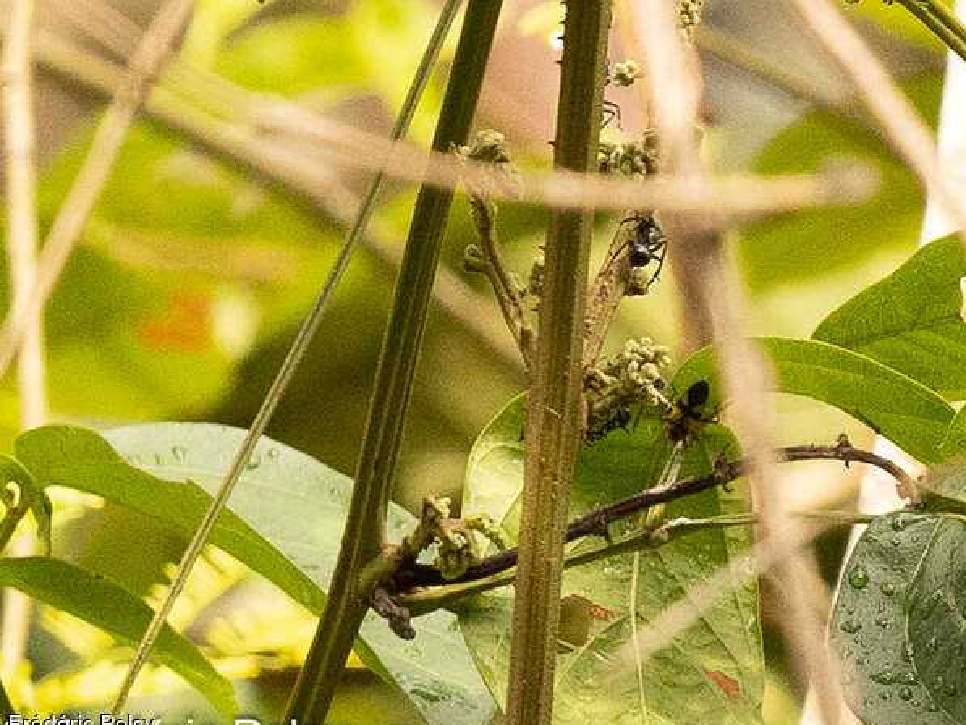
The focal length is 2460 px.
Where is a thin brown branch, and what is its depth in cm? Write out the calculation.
Location: (652, 499)
Edge pixels: (390, 583), (897, 465)
Apparent span = √((897 − 390)² + (583 − 465)²) = 521 px
True span ≈ 8.5 cm
Distance = focal length × true span / apparent span = 2460 × 8.5 / 521 = 40.1 cm
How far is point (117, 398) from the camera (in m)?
0.69
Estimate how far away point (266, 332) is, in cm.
71.8
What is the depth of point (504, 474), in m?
0.42
